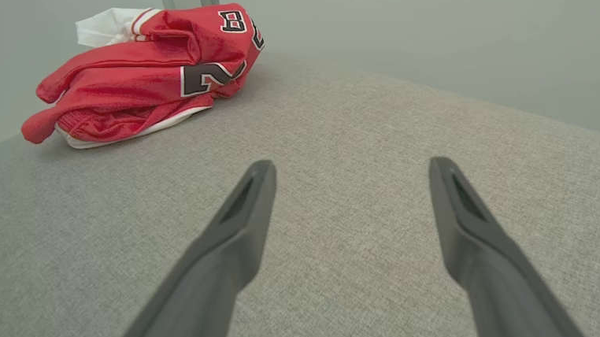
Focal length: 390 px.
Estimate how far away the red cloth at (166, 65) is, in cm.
35.7
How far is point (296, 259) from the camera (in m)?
0.234
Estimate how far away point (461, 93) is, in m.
0.737
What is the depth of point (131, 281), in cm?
23.4
